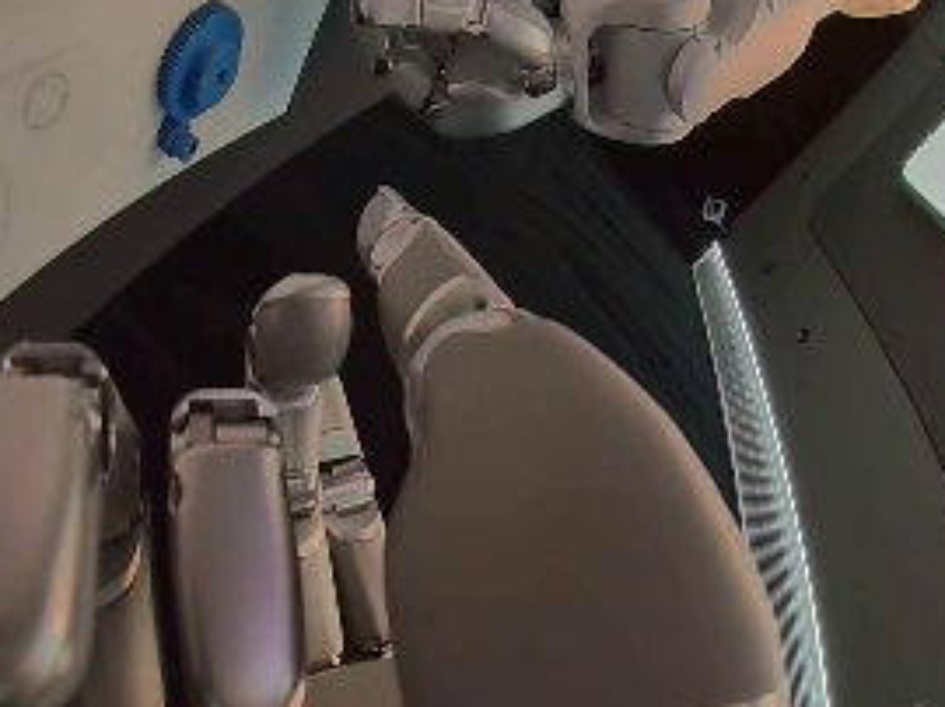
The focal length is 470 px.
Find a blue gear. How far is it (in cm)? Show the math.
Location: (204, 57)
Edges: (175, 116), (228, 9)
Apparent span = sqrt((228 - 175)**2 + (116 - 9)**2) = 119 px
True span ~ 5.6 cm
Distance = focal length * true span / apparent span = 470 * 5.6 / 119 = 22.1 cm
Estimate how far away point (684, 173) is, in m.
2.768
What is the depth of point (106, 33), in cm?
16.0
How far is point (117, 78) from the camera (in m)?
0.184
